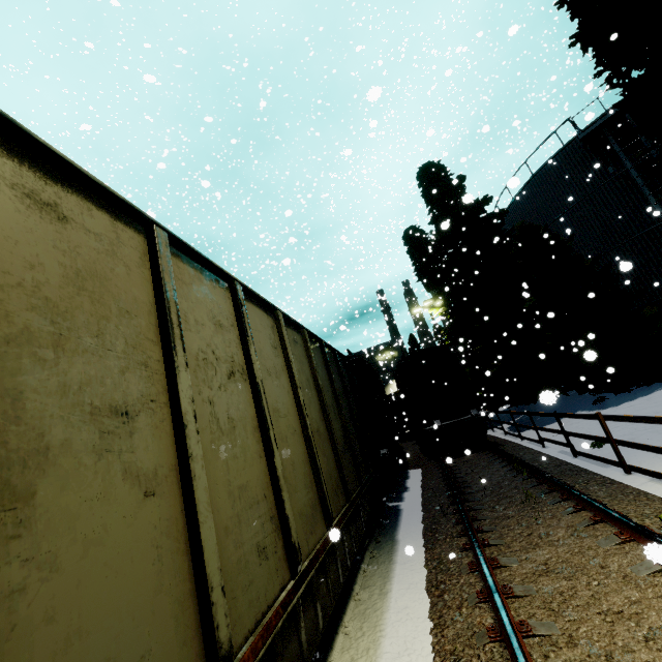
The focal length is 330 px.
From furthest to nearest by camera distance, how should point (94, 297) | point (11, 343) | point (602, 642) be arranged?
point (602, 642) > point (94, 297) > point (11, 343)

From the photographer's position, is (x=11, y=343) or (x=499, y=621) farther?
(x=499, y=621)

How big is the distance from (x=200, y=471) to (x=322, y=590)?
2.50 metres

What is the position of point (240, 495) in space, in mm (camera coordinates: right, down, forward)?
(-678, 1235, 2479)

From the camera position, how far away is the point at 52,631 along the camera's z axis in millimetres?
1161

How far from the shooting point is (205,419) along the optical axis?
239cm

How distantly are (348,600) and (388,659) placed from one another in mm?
1439

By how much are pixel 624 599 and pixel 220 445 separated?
15.0 ft

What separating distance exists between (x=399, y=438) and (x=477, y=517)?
28.6 m

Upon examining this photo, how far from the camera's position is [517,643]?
307 cm

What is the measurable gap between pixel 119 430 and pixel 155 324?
30.6 inches

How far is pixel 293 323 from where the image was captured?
210 inches

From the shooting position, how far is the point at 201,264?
3100 millimetres

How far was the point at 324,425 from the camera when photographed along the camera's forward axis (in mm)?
5188

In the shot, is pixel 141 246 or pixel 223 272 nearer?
pixel 141 246

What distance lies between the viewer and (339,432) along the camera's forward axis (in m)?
5.96

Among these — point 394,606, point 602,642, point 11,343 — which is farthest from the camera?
point 394,606

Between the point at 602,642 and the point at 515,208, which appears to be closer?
the point at 602,642

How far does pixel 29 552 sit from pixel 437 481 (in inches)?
469

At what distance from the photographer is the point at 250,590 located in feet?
7.32

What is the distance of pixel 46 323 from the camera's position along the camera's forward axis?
151 centimetres

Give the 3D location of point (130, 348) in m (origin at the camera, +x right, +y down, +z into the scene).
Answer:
(-1.18, 0.10, 1.94)

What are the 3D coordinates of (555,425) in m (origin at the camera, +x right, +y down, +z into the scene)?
(9.76, 4.11, 14.36)
